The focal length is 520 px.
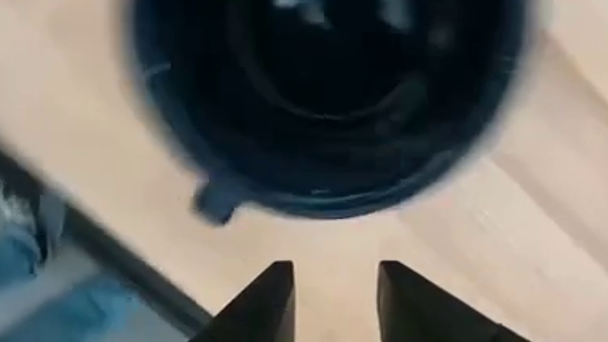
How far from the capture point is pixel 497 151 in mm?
225

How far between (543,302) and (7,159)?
0.877 ft

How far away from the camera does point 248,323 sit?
0.245ft

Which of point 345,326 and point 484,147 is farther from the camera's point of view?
point 345,326

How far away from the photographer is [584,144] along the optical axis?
0.722 ft

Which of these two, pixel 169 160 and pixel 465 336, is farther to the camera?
pixel 169 160

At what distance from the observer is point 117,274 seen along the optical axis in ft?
0.865

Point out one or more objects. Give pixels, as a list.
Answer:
- dark mug (331, 53)

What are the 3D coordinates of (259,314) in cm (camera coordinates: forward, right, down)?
(7.8, -0.7, 2.2)

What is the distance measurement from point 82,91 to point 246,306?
0.620ft

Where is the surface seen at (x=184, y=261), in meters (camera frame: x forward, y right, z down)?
(0.258, -0.060, 0.045)

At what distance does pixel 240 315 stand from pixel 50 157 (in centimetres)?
20.6

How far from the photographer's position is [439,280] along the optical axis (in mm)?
247

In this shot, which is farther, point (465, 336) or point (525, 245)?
point (525, 245)

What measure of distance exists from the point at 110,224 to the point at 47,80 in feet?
0.242

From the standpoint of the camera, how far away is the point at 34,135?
0.245 m

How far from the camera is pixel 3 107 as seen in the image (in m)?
0.242

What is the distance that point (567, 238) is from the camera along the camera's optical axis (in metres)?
0.234
